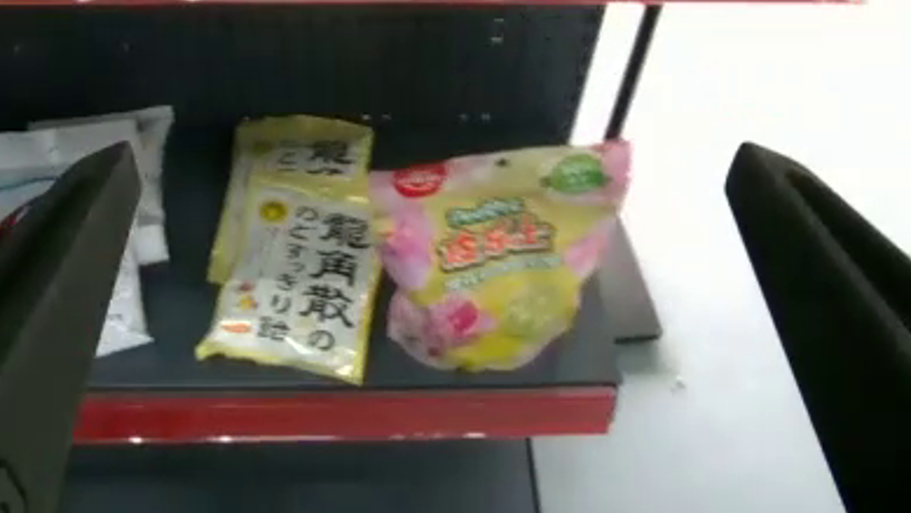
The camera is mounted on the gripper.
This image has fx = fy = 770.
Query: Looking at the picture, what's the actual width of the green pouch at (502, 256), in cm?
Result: 15.7 centimeters.
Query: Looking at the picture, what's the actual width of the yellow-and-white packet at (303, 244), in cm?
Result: 11.7 centimeters.
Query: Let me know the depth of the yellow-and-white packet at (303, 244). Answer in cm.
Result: 66.6 centimeters.
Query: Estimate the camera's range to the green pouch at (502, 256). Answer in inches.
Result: 21.4 inches.
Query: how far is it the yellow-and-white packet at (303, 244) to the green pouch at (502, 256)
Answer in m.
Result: 0.195 meters.
